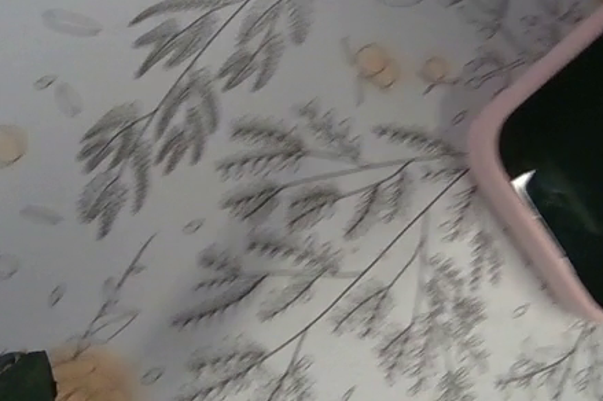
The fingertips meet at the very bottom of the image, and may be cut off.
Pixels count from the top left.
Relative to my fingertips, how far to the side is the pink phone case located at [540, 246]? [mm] For the pink phone case located at [540, 246]: 60 mm right.
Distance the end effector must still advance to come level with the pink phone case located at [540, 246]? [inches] Something like 2.8 in.
